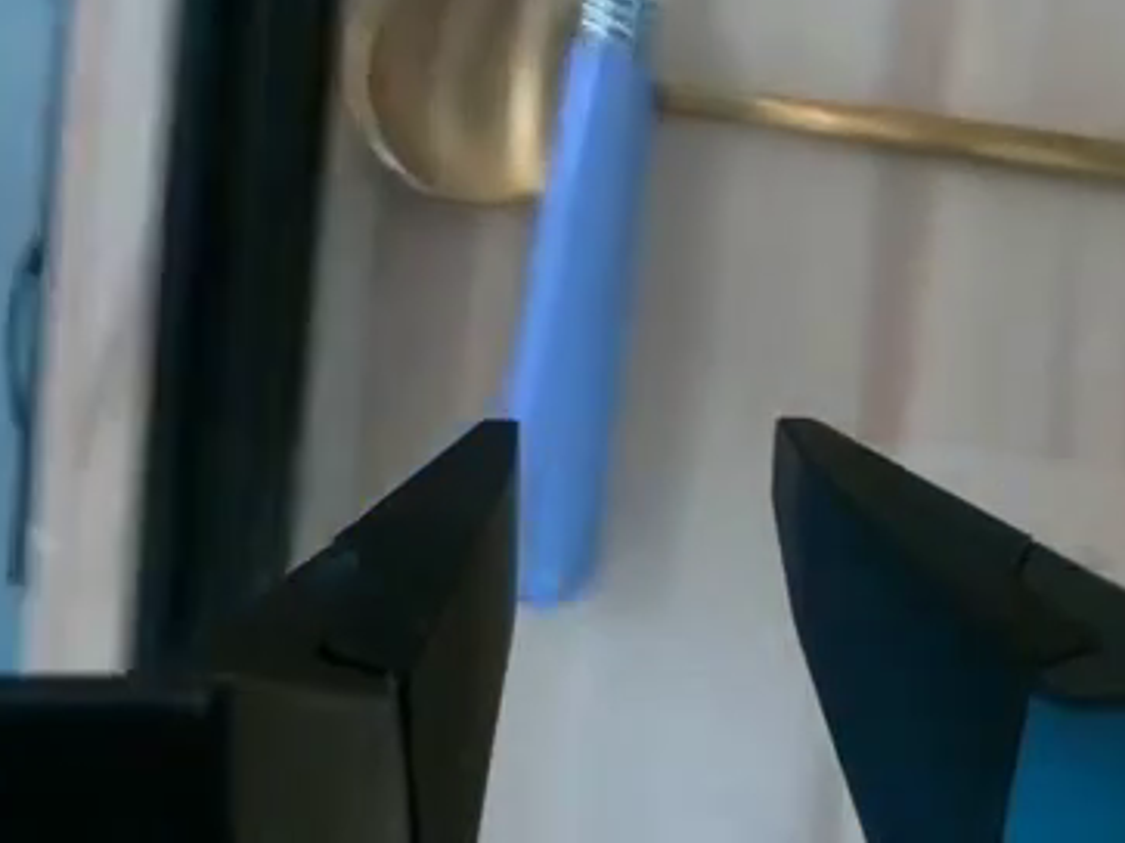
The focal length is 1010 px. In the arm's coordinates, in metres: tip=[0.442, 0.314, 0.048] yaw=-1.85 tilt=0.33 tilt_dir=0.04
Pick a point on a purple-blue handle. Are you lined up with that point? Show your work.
Purple-blue handle: pixel (568, 336)
Spot straight below the gripper: (662, 406)
Offset right in the picture ≈ -0.013 m
Offset up in the picture ≈ 0.012 m
Picture right, in the arm's axes = (cos(yaw), sin(yaw)) = (cos(-1.85), sin(-1.85)) = (-0.276, -0.961)
Picture up, in the arm's axes = (-sin(yaw), cos(yaw)) = (0.961, -0.276)
Move = offset right × picture right + offset up × picture up = -0.013 × (-0.276, -0.961) + 0.012 × (0.961, -0.276) = (0.015, 0.009) m
Target = tip + move = (0.442, 0.314) + (0.015, 0.009) = (0.457, 0.323) m
Length of the move = √(0.015² + 0.009²) = 0.017 m
Lined up (within 0.02 m)? 0.017 < 0.02, so yes
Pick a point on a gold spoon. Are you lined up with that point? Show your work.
Gold spoon: pixel (457, 54)
Spot straight below the gripper: (662, 406)
Offset right in the picture ≈ -0.028 m
Offset up in the picture ≈ 0.051 m
Picture right, in the arm's axes = (cos(yaw), sin(yaw)) = (cos(-1.85), sin(-1.85)) = (-0.276, -0.961)
Picture up, in the arm's axes = (-sin(yaw), cos(yaw)) = (0.961, -0.276)
Move = offset right × picture right + offset up × picture up = -0.028 × (-0.276, -0.961) + 0.051 × (0.961, -0.276) = (0.057, 0.013) m
Target = tip + move = (0.442, 0.314) + (0.057, 0.013) = (0.499, 0.327) m
Length of the move = √(0.057² + 0.013²) = 0.058 m
Lined up (within 0.02 m)? 0.058 ≥ 0.02, so no
